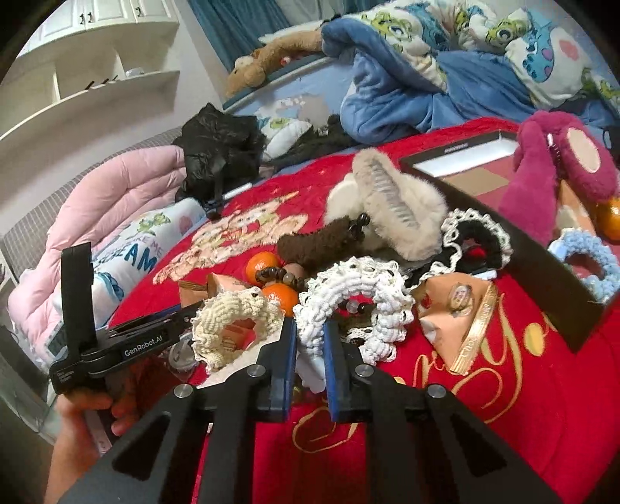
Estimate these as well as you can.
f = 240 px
Point to a white scrunchie, then give the depth in cm. -> 349,295, 11.9cm
Compute the depth of the cream knitted scrunchie seen at 230,318 in camera coordinates. -> 13.4cm
